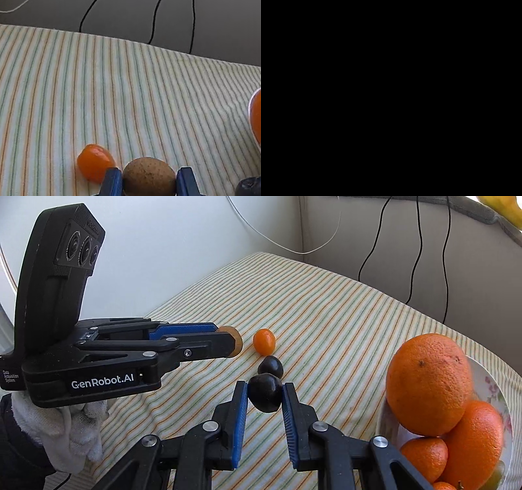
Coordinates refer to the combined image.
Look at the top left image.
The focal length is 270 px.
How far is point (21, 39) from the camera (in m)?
0.28
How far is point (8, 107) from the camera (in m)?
0.21
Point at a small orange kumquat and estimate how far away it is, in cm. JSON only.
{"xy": [93, 162], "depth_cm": 18.1}
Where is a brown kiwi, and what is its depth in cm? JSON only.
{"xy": [148, 183], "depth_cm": 11.9}
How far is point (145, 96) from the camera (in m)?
0.27
